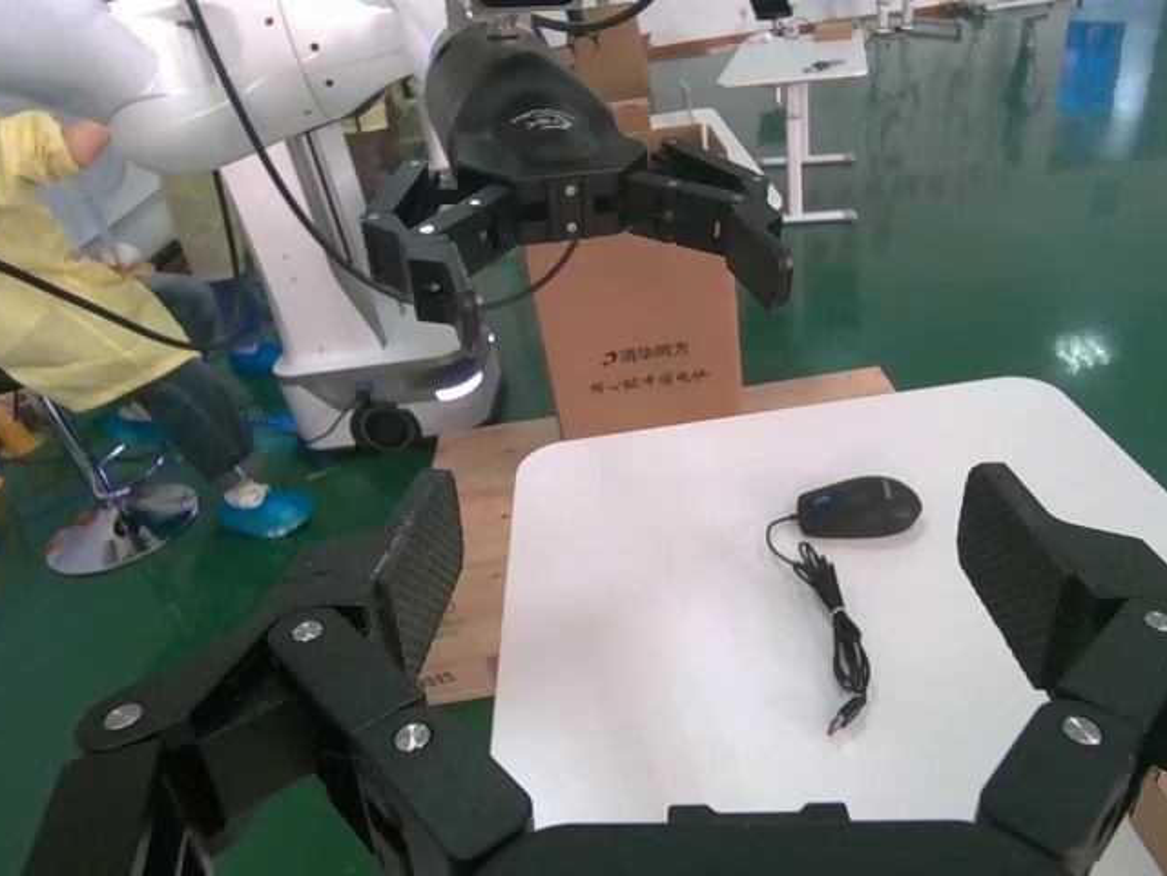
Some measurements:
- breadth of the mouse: 5.1 centimetres
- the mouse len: 10.4 centimetres
